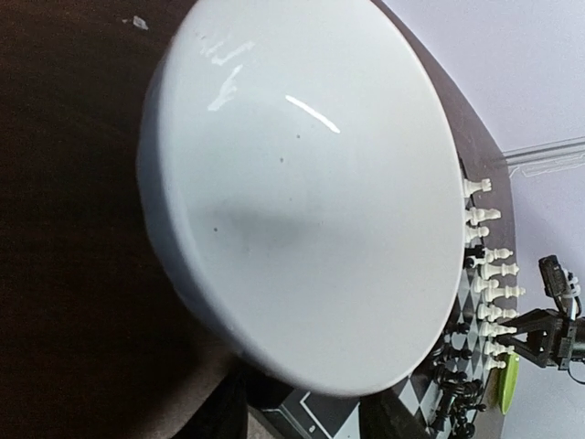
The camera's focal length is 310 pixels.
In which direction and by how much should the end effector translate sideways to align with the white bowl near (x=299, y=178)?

0.002 meters to the left

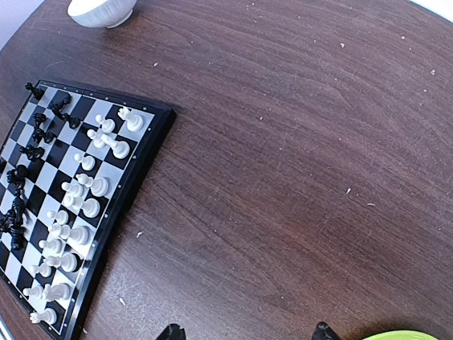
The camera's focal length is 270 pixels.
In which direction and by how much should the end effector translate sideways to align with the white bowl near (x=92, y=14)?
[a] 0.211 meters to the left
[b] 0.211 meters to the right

a

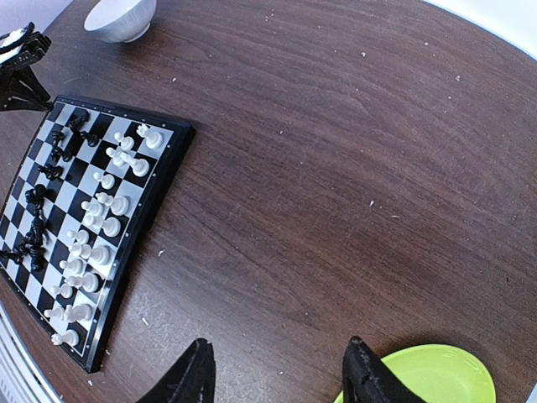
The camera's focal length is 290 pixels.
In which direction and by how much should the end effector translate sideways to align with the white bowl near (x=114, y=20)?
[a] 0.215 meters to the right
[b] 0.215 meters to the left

b

